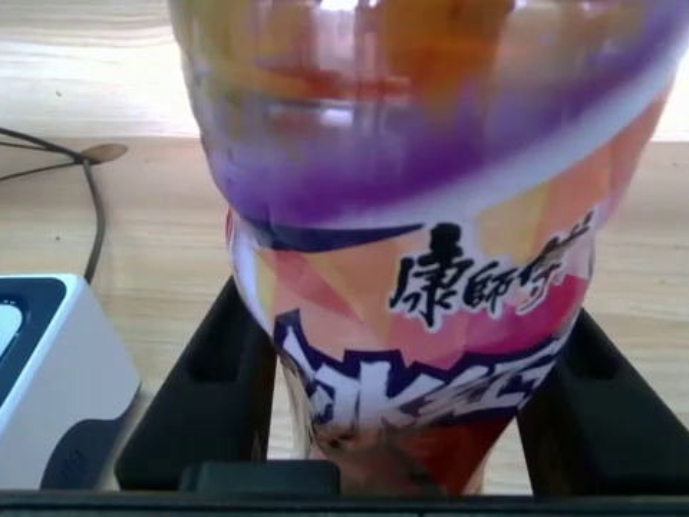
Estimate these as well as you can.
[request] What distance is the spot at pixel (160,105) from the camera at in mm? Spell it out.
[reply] four hundred fifty-two millimetres
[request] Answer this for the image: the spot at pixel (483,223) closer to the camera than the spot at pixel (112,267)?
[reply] yes
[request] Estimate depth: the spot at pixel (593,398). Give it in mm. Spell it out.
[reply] seventy-five millimetres
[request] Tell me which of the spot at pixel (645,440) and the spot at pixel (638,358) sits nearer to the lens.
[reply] the spot at pixel (645,440)
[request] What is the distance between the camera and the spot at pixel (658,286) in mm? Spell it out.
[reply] two hundred fifty-four millimetres
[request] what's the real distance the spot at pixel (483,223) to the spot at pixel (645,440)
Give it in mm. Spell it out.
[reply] forty-two millimetres
